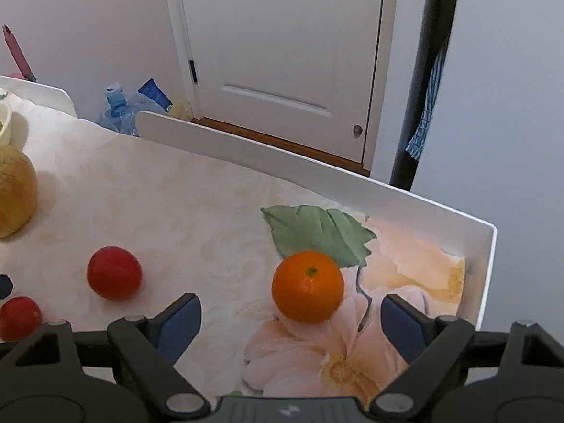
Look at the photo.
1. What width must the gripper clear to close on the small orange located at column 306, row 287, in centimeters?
4
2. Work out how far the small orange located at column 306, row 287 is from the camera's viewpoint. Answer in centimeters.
17
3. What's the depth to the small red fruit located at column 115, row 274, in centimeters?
18
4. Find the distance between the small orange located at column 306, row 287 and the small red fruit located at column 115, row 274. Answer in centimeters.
10
